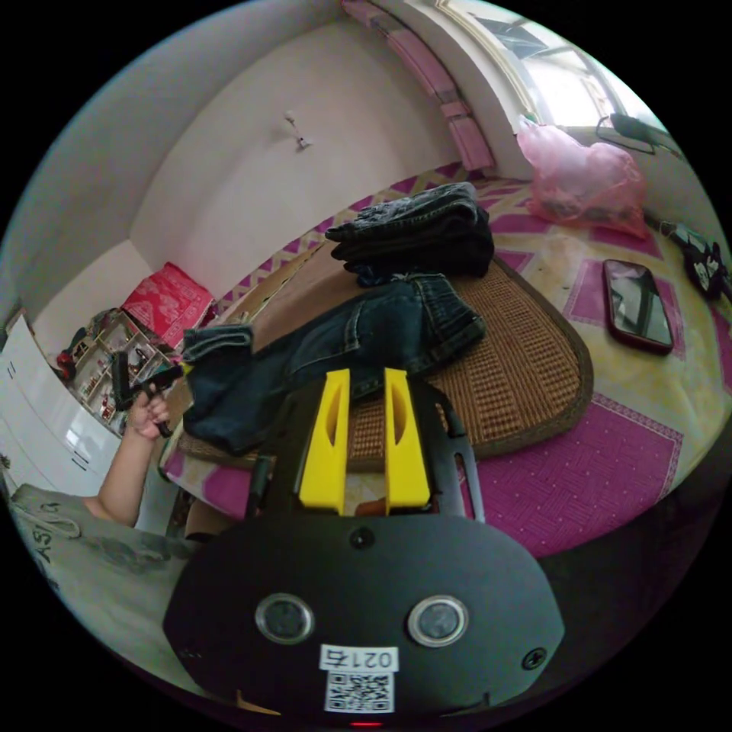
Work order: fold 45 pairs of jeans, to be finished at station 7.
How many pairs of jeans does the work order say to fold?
45 pairs
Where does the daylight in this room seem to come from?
A window at the upper right
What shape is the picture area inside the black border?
Roughly circular
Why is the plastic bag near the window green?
The plastic bag near the window is actually pink, not green.
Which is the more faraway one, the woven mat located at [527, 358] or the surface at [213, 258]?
The surface at [213, 258]
